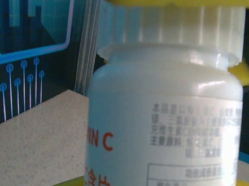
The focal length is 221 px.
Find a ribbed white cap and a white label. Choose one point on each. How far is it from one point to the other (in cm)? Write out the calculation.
Ribbed white cap: at (168, 26), depth ≈ 5.2 cm
White label: at (163, 151), depth ≈ 5.0 cm
Offset in the image plane ≈ 2.9 cm
Depth offset = 5.2 − 5.0 = 0.2 cm
Straight-line distance = √(offset in the image plane² + depth offset²) = √(2.9² + 0.2²) = 2.9 cm
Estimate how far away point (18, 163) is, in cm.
40.8
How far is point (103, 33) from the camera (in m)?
0.06
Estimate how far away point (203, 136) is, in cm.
5.2
